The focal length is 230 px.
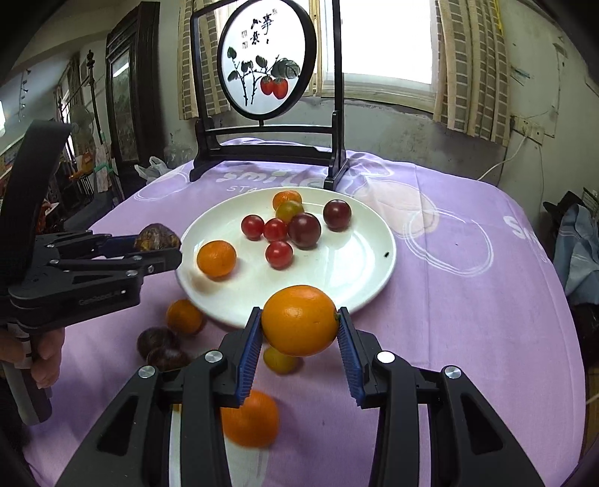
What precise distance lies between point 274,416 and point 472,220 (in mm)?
393

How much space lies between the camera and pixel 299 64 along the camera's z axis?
0.961 ft

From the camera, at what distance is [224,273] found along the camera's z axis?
0.238 metres

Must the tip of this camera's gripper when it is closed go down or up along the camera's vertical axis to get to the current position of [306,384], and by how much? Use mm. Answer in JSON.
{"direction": "down", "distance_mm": 68}

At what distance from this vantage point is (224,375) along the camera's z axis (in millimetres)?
69

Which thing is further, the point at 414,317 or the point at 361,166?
the point at 361,166

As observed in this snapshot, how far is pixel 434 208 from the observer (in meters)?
0.339

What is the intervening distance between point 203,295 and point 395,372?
0.198 metres

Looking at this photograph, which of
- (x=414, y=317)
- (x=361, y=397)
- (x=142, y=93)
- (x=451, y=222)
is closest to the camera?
(x=361, y=397)

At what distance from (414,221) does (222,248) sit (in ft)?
0.887

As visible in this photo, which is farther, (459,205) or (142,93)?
(142,93)

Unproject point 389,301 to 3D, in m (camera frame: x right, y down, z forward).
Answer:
(0.091, 0.048, 0.224)

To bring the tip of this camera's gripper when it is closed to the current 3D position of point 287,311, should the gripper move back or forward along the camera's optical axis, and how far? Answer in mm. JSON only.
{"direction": "back", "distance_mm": 26}

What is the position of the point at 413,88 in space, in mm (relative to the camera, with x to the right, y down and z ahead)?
(481, -712, 710)

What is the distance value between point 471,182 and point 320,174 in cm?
36.1

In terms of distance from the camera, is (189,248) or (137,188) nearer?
(189,248)

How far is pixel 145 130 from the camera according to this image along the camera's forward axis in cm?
110.4

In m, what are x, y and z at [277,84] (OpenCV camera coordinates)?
(-0.043, -0.322, 0.347)

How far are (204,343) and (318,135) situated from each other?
1.058m

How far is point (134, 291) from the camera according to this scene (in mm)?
102

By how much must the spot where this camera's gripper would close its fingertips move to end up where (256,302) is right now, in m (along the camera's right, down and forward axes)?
(-0.045, 0.010, 0.094)

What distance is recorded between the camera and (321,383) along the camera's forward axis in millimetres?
166

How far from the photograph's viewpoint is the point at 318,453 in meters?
0.121

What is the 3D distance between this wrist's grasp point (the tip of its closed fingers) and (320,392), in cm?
8.1

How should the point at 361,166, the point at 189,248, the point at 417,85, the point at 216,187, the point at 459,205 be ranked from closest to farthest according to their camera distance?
the point at 189,248
the point at 459,205
the point at 216,187
the point at 361,166
the point at 417,85

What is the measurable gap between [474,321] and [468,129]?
75.5 cm

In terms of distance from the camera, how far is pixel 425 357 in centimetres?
17.2
